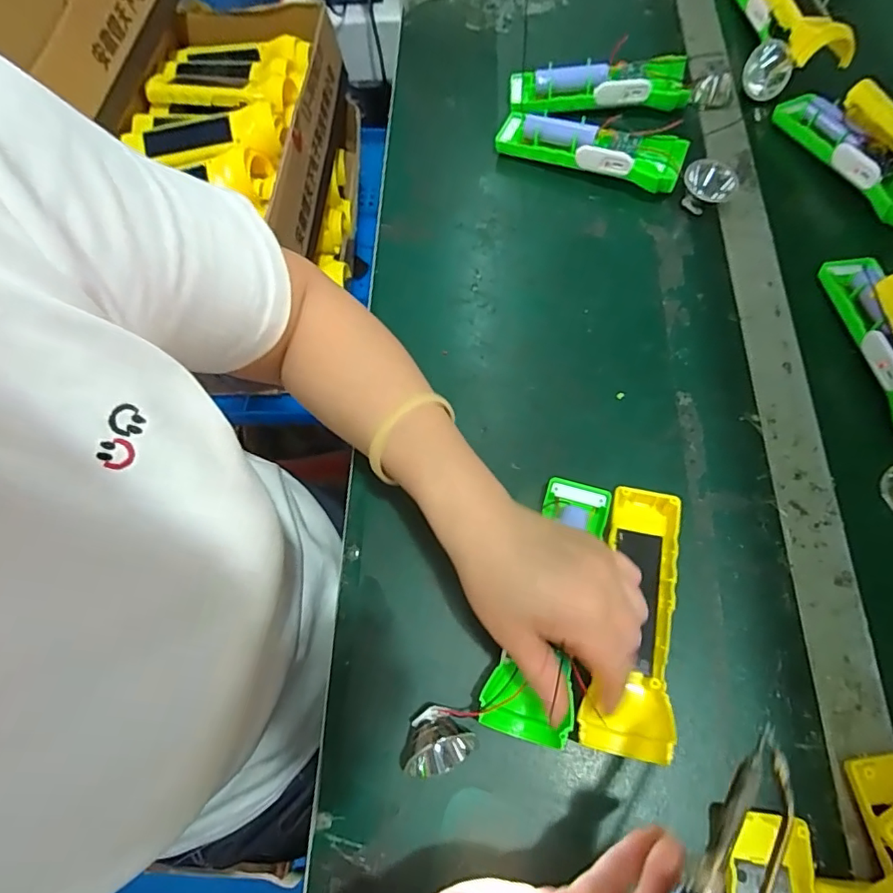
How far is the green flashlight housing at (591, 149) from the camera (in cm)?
46.6
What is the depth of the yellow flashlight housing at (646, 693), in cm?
32.4
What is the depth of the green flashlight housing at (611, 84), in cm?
49.0
